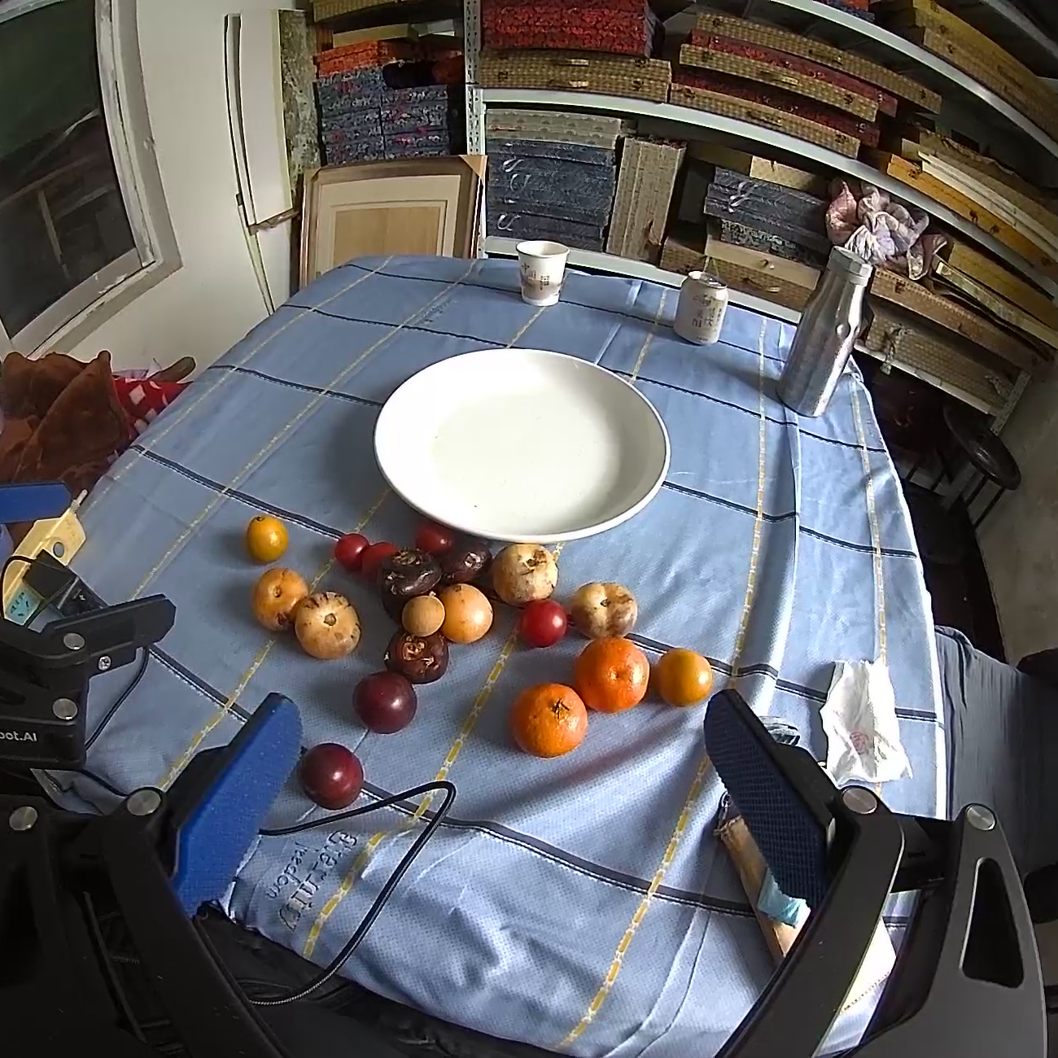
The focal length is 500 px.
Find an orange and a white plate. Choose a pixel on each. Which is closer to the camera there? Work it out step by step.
Orange: at (609, 666), depth ~ 29.0 cm
White plate: at (532, 446), depth ~ 45.0 cm
Comparison: 29.0 < 45.0
Closer: orange
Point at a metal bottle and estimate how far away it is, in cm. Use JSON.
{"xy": [830, 325], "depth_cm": 42.6}
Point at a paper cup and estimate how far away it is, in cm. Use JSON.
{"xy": [541, 259], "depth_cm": 58.9}
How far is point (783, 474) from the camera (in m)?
0.45
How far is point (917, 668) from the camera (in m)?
0.30
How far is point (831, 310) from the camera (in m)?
0.42
